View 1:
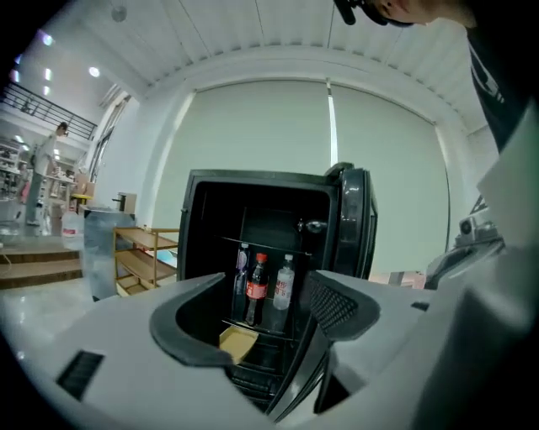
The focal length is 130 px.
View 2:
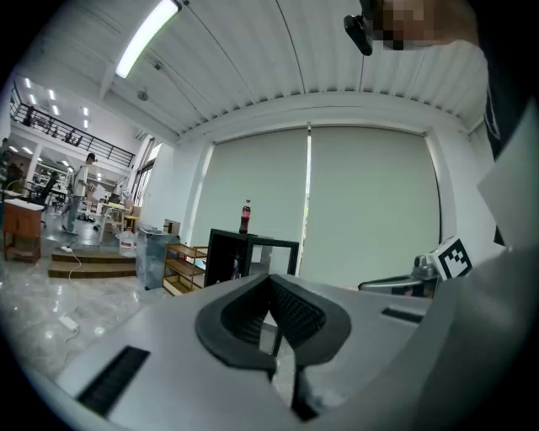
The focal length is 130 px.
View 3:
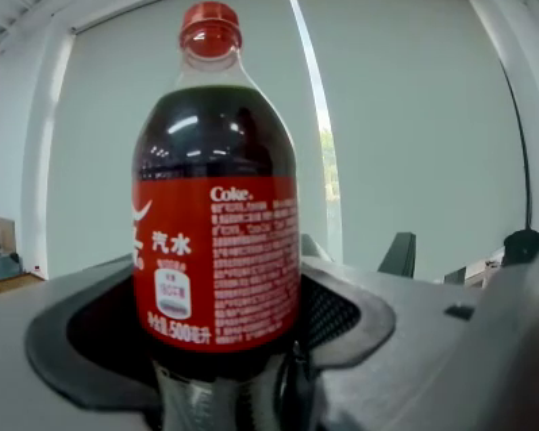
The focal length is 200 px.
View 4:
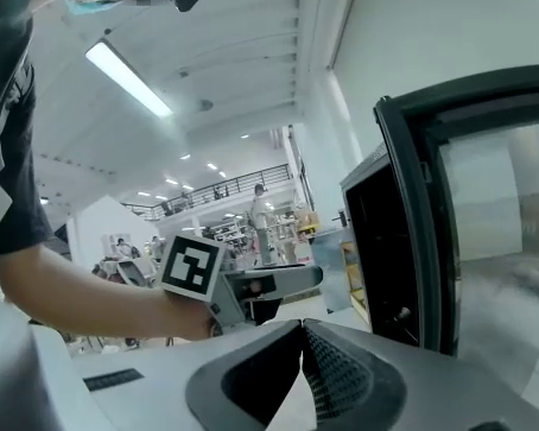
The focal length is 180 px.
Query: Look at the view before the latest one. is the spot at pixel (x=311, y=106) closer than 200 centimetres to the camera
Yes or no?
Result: Yes.
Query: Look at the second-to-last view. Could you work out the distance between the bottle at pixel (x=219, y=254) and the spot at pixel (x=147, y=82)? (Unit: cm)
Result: 128.4 centimetres.
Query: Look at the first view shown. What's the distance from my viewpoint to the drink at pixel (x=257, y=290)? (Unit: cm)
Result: 42.1 centimetres.
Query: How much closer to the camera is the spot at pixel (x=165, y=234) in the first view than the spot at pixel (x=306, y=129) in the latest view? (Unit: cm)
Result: 184.8 centimetres.
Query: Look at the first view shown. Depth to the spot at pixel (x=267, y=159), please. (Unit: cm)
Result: 104.0 centimetres.
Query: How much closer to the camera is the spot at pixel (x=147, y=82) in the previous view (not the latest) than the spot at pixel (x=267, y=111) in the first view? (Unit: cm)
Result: 22.6 centimetres.
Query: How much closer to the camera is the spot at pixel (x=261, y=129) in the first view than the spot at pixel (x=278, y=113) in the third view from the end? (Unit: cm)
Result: 51.3 centimetres.
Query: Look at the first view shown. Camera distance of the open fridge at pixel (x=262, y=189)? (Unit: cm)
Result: 29.2 centimetres.
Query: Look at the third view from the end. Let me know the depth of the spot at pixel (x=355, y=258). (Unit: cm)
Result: 114.3 centimetres.
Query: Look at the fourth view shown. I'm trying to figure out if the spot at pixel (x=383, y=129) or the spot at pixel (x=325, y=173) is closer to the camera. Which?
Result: The spot at pixel (x=383, y=129).
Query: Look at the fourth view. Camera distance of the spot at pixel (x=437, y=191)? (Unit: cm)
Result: 11.0 centimetres.
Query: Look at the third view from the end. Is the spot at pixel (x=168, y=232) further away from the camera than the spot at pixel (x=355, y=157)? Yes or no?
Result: Yes.
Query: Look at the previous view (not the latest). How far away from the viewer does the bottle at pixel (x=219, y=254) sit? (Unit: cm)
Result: 7.6 centimetres.
